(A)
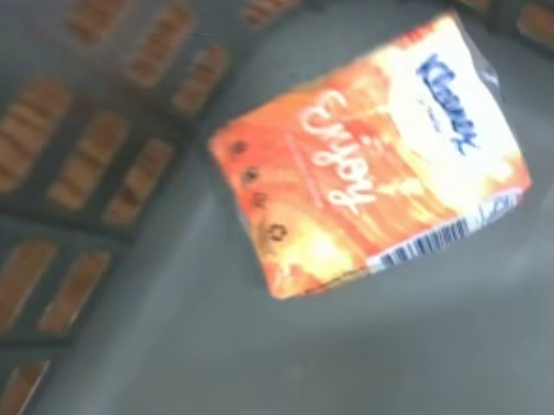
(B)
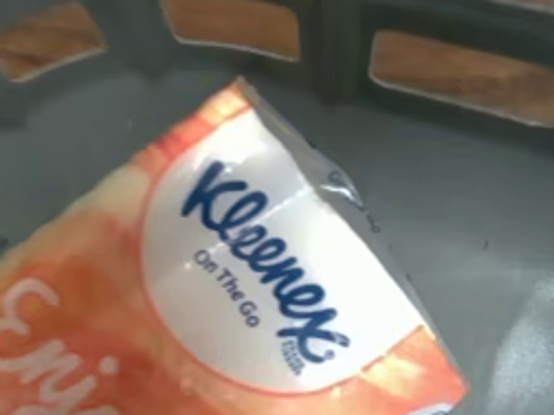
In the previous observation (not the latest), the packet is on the right.
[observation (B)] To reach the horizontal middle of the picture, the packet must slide right.
